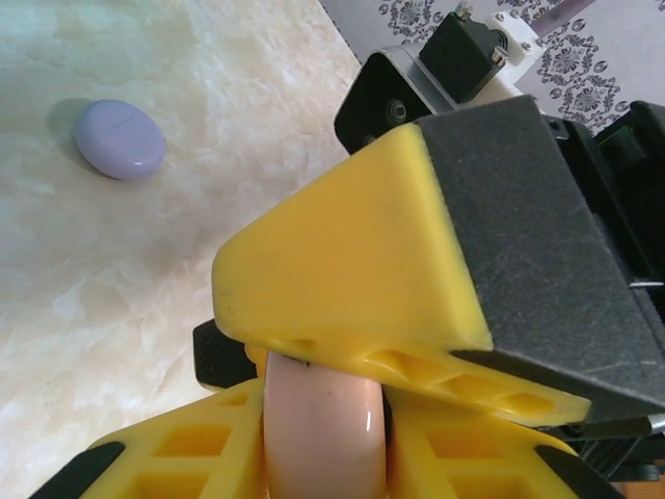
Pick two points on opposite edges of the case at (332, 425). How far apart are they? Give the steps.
True span: about 2.0 cm
Opposite edges: (264, 425), (383, 425)
Apparent span = 383 - 264 = 119 px
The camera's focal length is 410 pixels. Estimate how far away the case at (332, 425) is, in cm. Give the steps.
Depth = focal length * true span / apparent span = 410 * 2.0 / 119 = 6.9 cm
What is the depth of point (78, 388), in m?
0.188
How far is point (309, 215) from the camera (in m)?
0.063
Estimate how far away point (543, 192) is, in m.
0.065
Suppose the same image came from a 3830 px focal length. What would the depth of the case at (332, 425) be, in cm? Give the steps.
Depth = focal length * true span / apparent span = 3830 * 2.0 / 119 = 64.4 cm
